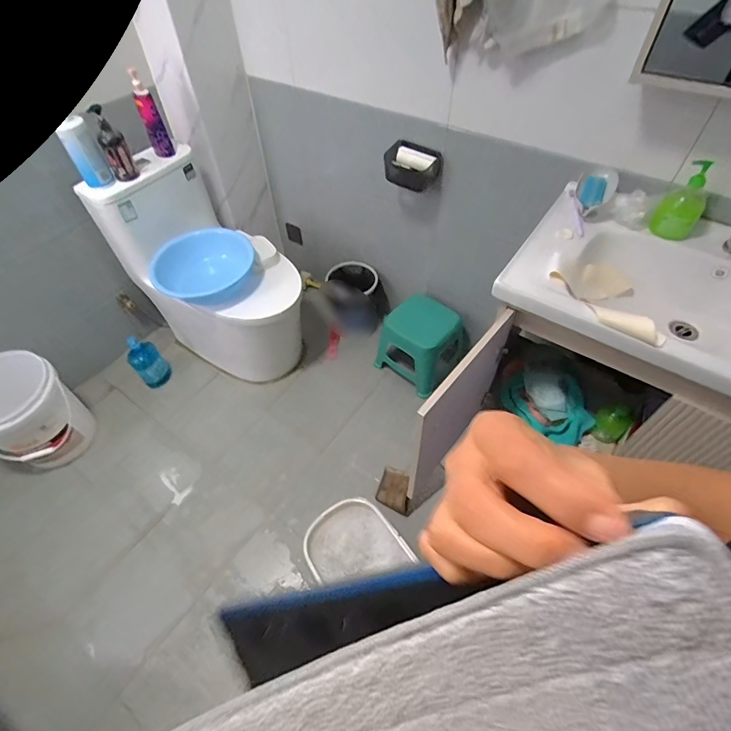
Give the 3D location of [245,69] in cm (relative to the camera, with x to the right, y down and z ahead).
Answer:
(-38.1, -94.1, 131.9)

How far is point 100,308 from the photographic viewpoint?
152.4 cm

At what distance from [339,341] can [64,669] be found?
49.85 inches

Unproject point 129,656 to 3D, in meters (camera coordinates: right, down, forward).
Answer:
(-0.618, 0.764, 1.089)

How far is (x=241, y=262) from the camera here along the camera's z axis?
1.34 meters

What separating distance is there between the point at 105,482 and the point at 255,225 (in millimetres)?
1074

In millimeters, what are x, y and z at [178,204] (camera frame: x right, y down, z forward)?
(-597, -514, 1322)

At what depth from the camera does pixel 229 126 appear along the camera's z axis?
1.41m

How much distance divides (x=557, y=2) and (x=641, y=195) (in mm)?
415

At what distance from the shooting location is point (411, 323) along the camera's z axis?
1388mm

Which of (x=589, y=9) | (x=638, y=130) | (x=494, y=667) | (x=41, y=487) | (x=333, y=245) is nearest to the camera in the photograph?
(x=494, y=667)

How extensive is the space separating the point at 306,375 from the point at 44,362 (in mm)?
832

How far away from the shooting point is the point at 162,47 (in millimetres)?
1183

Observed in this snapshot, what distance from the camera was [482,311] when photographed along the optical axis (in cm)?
147.1

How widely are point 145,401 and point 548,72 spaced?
5.101 feet

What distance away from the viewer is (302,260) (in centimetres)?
184.1

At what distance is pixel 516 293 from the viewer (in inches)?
33.18

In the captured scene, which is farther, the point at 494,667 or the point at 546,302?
the point at 546,302

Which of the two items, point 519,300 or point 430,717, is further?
point 519,300

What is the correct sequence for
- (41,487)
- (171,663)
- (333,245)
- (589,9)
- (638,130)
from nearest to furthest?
(589,9) → (638,130) → (171,663) → (41,487) → (333,245)

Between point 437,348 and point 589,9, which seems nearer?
point 589,9

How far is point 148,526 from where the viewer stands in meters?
1.27

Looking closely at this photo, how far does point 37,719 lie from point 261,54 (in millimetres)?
1884
